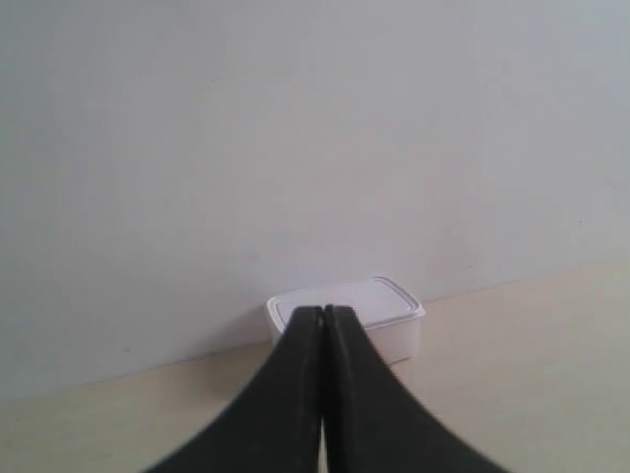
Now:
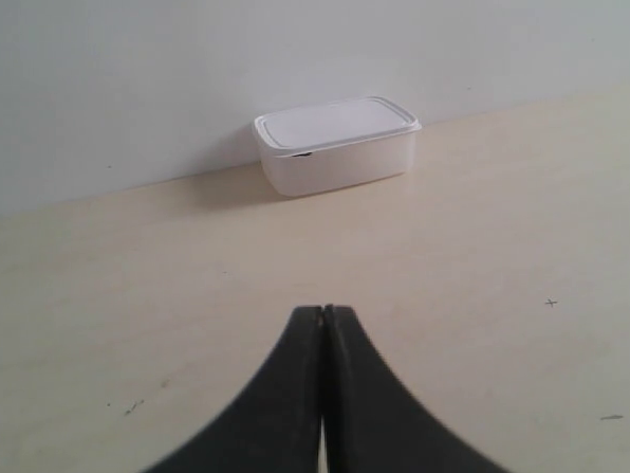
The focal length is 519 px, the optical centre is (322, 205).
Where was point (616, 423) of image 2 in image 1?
out of view
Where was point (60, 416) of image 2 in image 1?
out of view
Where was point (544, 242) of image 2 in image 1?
[554, 445]
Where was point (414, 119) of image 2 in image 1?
[418, 304]
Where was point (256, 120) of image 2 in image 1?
[268, 301]
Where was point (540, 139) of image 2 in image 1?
[540, 320]
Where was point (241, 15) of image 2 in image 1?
[258, 211]
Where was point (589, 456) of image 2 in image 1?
out of view
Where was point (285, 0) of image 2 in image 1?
[298, 197]
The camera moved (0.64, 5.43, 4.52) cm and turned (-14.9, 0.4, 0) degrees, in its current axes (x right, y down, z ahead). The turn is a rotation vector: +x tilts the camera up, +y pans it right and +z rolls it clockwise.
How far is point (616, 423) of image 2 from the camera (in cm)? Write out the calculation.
Match in image 1: out of view, so can't triangulate
Estimated depth ≈ 30.9 cm
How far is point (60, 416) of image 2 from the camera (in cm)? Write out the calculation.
Match in image 1: out of view, so can't triangulate
Estimated depth ≈ 35.2 cm
